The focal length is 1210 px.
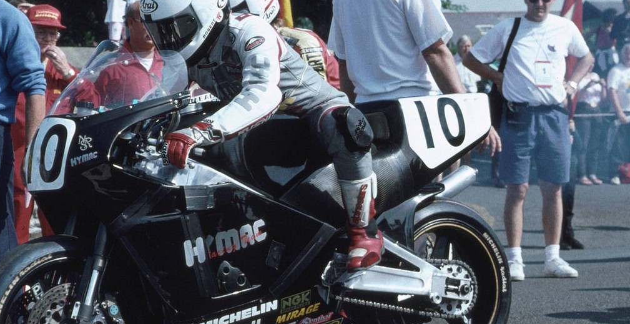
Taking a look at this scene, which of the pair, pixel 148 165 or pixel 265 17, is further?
pixel 265 17

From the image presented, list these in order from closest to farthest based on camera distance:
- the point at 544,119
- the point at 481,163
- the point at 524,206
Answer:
1. the point at 544,119
2. the point at 524,206
3. the point at 481,163

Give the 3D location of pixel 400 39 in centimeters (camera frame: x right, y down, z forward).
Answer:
(43, -62, 612)

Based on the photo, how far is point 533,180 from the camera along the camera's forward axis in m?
18.5

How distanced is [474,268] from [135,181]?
1937mm

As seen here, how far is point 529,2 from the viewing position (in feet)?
31.2

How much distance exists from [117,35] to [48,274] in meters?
13.9

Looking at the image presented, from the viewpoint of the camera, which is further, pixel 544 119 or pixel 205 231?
pixel 544 119

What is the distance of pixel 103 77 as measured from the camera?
4.70m

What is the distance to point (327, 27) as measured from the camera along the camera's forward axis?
3788 centimetres

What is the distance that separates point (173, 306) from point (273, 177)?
710 millimetres

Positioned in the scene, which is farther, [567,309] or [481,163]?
[481,163]

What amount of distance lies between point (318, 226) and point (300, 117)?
461mm

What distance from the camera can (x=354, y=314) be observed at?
5.18 meters

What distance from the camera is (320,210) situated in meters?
4.99

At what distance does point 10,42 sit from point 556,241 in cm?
513

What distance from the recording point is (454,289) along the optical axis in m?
5.44

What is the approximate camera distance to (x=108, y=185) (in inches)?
173

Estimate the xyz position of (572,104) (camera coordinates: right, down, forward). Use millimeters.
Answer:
(2534, -564, 11956)

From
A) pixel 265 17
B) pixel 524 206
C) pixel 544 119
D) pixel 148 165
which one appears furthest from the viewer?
pixel 524 206

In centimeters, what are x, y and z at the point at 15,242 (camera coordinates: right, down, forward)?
(-146, 39, 584)

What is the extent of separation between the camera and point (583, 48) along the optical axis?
31.6ft

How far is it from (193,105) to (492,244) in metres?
1.77
